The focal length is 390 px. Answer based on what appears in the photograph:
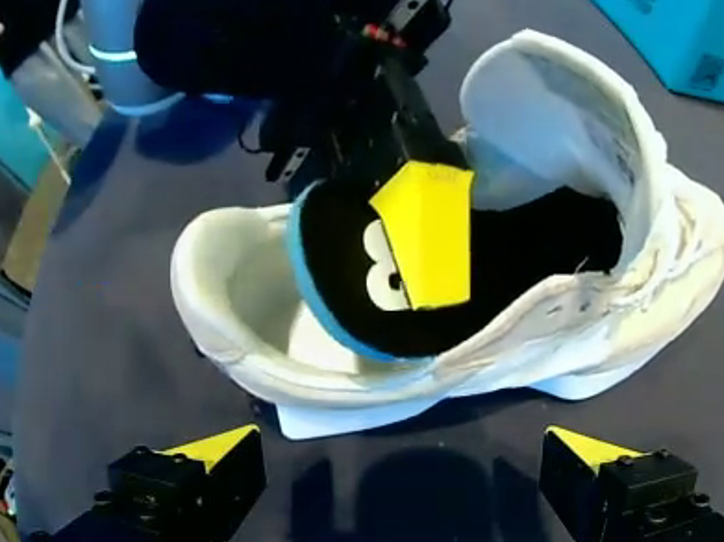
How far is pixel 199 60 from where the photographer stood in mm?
123

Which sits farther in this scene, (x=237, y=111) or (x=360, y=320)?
(x=237, y=111)

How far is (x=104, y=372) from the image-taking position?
0.231 meters

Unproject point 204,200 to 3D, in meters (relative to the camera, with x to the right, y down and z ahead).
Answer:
(-0.122, -0.055, 0.281)

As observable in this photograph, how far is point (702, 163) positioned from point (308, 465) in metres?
0.380

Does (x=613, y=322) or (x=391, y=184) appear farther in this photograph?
(x=613, y=322)

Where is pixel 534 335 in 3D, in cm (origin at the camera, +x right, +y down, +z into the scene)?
(5.1, 1.9, 10.6)

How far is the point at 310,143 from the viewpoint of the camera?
0.517 feet

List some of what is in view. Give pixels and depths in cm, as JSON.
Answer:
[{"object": "blue-edged insole", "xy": [339, 302], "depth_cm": 10.1}]

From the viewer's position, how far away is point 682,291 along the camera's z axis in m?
0.136

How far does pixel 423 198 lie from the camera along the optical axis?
106mm

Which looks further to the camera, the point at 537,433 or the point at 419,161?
the point at 537,433

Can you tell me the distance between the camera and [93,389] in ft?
0.742

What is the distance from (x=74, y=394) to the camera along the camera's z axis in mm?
227

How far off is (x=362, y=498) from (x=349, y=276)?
0.133m

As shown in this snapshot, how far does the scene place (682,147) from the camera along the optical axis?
242 millimetres

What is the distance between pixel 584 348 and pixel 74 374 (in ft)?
1.088

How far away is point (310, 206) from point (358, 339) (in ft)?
0.130
